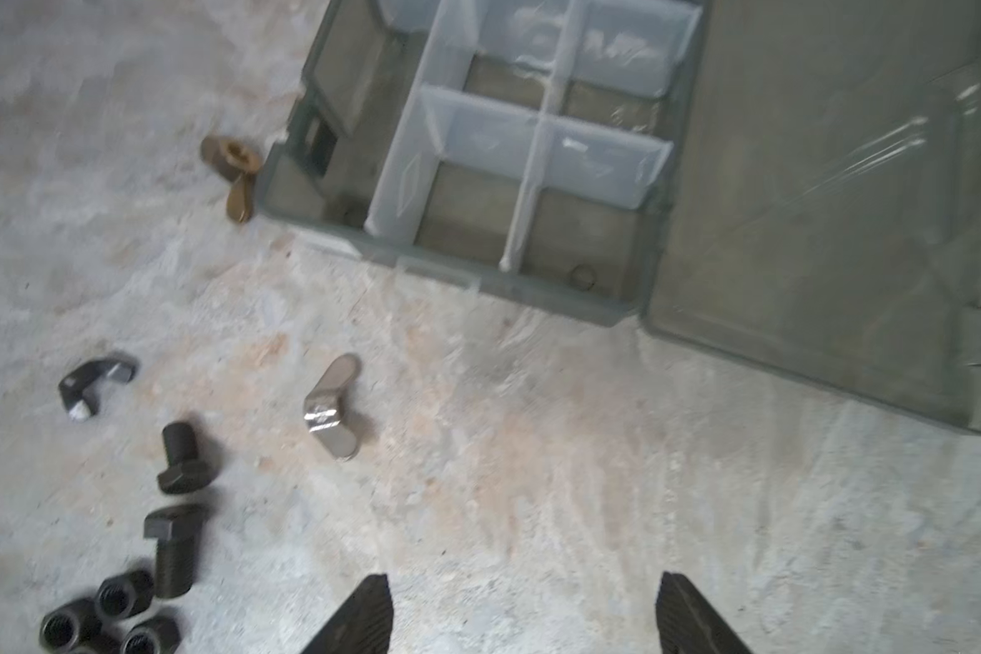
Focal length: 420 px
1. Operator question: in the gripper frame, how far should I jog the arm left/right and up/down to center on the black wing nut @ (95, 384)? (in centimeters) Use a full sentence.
In the tool frame, pointing the fingers straight at the black wing nut @ (95, 384) calls for a shift of 24.9 cm to the left and 3.6 cm down.
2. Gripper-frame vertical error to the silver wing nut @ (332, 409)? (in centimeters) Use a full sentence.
For the arm to point straight at the silver wing nut @ (332, 409), its up/down shift in the gripper's own frame is 3.9 cm down.
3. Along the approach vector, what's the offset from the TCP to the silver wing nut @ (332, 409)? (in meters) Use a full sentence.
Counting only the direction the gripper points, the silver wing nut @ (332, 409) is ahead of the jaw tips by 0.131 m.
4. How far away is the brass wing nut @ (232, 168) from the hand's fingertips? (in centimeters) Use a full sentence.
Distance from the claw tips to the brass wing nut @ (232, 168) is estimated at 27.8 cm.
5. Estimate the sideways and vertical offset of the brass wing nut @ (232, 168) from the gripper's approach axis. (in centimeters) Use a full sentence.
To line the gripper up with the brass wing nut @ (232, 168) in its own frame, it should move 16.9 cm to the left and 6.9 cm up.
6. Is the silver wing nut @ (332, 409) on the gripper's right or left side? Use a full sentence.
Relative to the gripper, the silver wing nut @ (332, 409) is on the left.
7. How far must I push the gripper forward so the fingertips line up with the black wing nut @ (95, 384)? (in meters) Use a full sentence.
Measured along the approach axis, the fingertips are short of the black wing nut @ (95, 384) by 0.155 m.
